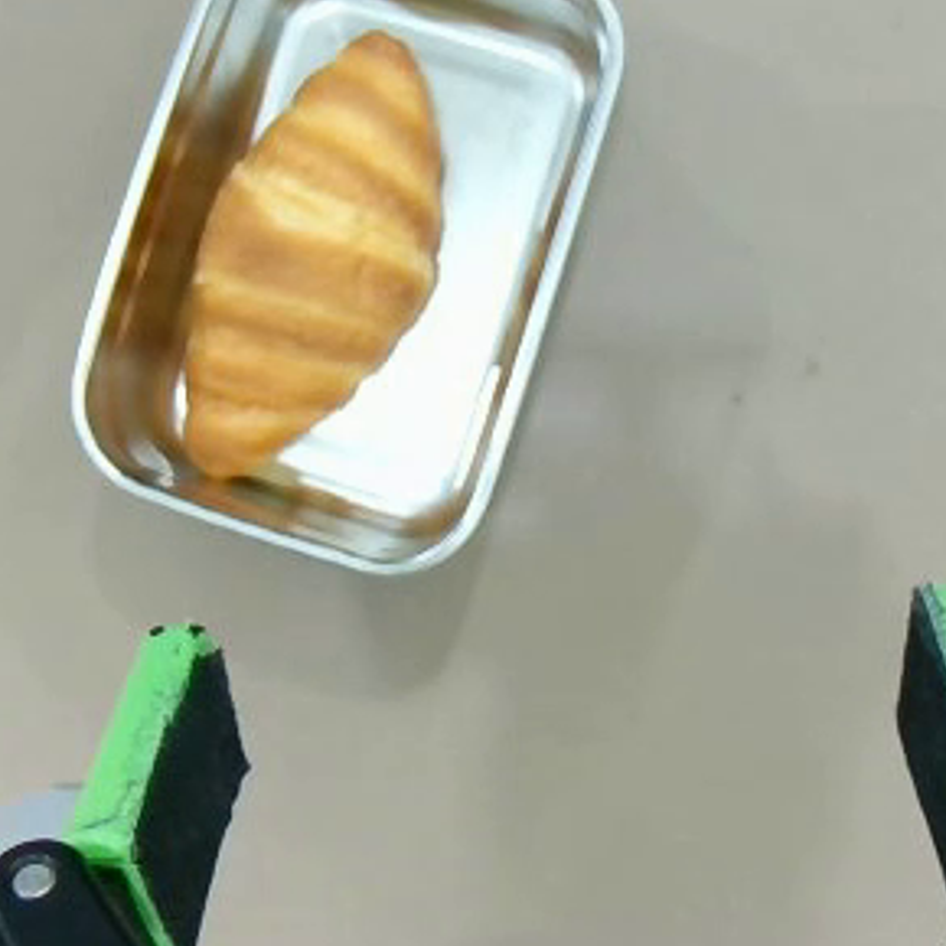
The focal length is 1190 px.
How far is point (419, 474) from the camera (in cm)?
38.0
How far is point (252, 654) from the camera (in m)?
0.381
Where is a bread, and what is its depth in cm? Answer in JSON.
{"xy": [324, 229], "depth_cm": 33.6}
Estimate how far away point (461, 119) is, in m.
0.383
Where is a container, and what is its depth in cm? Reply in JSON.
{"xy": [383, 490], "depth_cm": 38.0}
